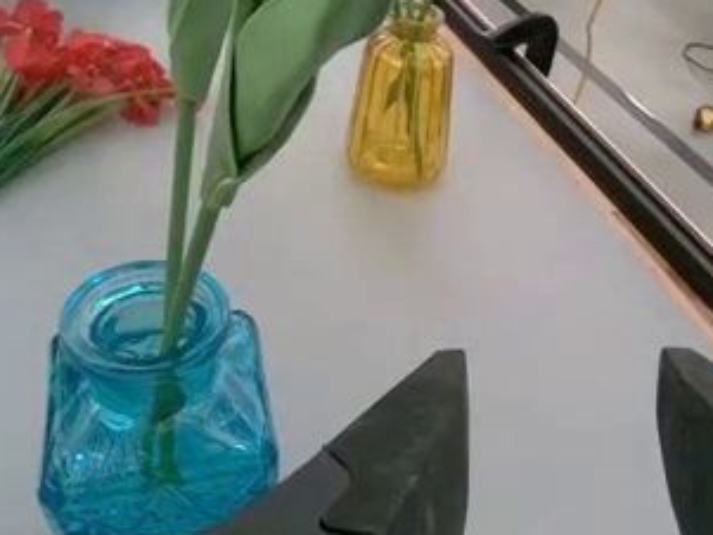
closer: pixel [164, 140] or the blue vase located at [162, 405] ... the blue vase located at [162, 405]
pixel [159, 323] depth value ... 24.5 cm
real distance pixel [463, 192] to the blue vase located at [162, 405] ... 31.4 cm
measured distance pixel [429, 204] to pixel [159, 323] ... 28.3 cm
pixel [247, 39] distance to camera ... 14.1 cm
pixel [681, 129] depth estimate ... 259.9 cm
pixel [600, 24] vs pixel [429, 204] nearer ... pixel [429, 204]
